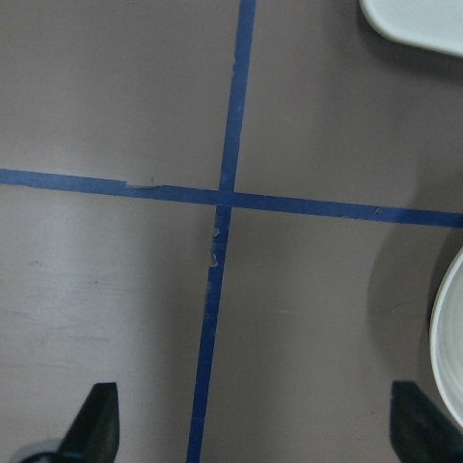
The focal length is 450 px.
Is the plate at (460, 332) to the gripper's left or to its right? From what I can see, right.
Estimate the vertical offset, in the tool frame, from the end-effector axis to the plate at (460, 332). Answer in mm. Move 27 mm down.
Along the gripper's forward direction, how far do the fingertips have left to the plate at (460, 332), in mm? Close to 145 mm.
